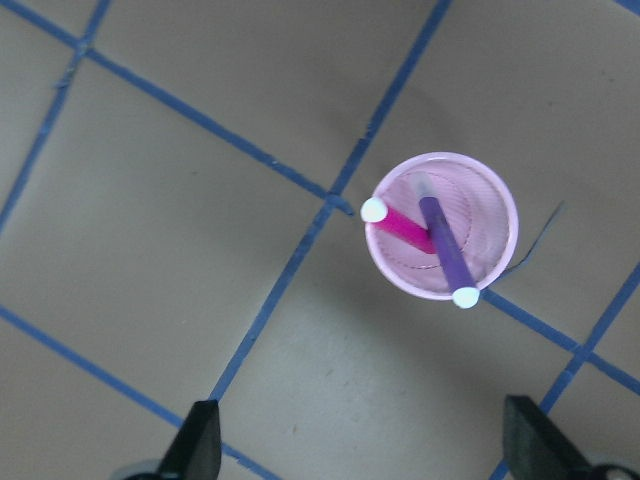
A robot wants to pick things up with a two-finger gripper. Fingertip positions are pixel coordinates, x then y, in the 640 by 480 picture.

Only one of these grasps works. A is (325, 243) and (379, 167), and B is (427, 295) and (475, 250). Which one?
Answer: B

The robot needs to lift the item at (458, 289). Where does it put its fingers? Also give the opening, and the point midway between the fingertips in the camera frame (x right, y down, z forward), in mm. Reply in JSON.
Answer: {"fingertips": [[458, 209], [460, 315]], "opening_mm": 76, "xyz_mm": [96, 17, 328]}

